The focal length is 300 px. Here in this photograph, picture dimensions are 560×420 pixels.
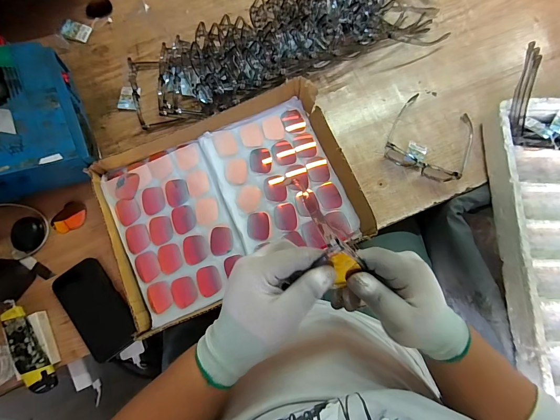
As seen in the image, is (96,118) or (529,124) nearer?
(529,124)

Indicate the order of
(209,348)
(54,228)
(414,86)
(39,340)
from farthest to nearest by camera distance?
(414,86) → (54,228) → (39,340) → (209,348)

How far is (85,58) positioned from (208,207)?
1.361 feet

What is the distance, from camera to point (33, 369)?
0.470 metres

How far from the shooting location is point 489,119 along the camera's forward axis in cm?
59.2

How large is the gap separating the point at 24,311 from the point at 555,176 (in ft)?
3.138

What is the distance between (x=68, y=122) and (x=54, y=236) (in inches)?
8.21

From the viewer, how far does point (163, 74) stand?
580mm

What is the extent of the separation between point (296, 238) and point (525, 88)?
1.534 ft

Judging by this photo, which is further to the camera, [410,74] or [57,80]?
[410,74]

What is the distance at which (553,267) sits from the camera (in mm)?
531

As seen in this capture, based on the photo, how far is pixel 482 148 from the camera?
0.589 metres

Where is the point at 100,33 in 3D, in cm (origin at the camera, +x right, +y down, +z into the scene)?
(-37.6, -36.9, 63.8)

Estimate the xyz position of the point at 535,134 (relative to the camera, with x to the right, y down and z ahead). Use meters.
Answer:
(0.455, -0.134, 0.542)

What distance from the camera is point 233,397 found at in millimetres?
318

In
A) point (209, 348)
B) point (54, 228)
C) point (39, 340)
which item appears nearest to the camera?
point (209, 348)

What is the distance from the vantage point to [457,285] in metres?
0.604

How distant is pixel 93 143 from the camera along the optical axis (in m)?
0.578

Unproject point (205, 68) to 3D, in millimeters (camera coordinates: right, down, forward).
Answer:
(-141, -269, 578)

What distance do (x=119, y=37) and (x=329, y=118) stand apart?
473 millimetres

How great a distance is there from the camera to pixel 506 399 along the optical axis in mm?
310

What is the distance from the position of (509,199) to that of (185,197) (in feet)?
1.845
